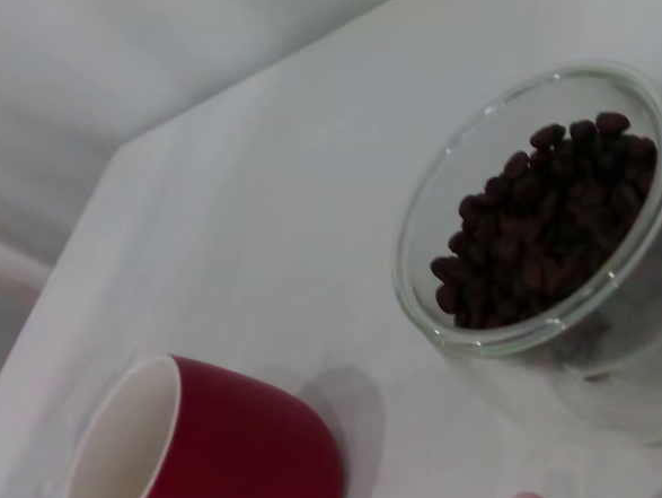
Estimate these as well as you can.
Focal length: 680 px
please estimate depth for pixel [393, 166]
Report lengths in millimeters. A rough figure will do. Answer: Around 384 mm.
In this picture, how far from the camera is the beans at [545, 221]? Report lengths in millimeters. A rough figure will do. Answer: I'd estimate 198 mm.
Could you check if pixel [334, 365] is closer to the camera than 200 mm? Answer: No.
